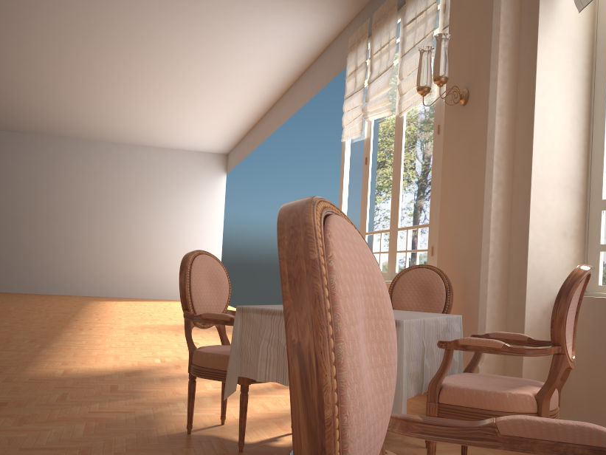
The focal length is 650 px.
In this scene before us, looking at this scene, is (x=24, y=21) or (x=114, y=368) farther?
(x=24, y=21)

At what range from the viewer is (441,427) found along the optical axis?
1.02 meters

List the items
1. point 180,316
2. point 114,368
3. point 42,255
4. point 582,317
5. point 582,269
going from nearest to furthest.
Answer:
point 582,269, point 582,317, point 114,368, point 180,316, point 42,255

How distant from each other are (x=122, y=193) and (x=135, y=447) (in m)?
14.8

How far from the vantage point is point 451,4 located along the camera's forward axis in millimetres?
4251

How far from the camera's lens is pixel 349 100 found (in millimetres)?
7552

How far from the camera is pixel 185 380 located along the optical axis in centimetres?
484

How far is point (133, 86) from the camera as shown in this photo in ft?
38.5

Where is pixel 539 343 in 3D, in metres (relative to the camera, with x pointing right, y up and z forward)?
(1.02, -0.50, 2.80)

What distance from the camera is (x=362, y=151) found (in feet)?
23.5

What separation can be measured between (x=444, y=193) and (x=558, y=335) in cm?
184

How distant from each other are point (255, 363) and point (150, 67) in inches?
342

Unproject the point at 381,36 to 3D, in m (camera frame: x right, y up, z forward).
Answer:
(0.80, 1.94, 6.74)

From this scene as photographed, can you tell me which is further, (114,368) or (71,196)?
(71,196)

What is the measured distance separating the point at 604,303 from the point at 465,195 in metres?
1.03

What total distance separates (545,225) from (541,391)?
1316 mm

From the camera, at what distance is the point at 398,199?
6.08 m

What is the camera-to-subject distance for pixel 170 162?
17444mm

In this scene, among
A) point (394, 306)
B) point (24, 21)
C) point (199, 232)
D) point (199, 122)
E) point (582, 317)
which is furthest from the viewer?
point (199, 232)

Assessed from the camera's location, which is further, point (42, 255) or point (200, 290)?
point (42, 255)

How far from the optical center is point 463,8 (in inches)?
161

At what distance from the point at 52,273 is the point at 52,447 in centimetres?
1459

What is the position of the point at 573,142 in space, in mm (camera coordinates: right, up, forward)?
(1472, 463, 3582)
